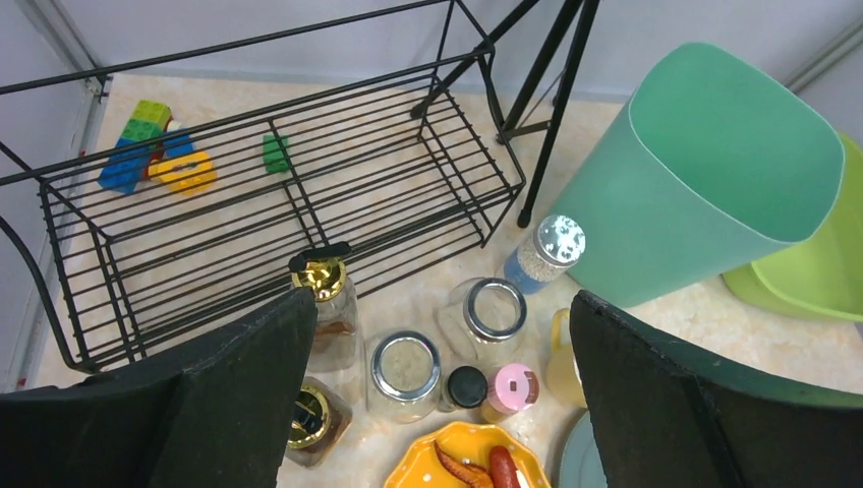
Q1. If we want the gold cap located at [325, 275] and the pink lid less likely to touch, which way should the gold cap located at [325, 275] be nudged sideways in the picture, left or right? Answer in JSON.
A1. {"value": "left"}

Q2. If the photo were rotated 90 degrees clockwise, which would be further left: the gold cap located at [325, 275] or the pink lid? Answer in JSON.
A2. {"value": "the pink lid"}

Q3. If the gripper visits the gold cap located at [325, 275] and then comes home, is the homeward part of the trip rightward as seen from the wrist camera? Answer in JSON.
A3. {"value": "yes"}

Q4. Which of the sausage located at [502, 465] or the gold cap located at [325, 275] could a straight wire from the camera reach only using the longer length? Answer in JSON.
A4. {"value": "the sausage"}

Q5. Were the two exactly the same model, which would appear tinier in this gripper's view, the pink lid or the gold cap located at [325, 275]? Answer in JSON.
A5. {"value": "the pink lid"}

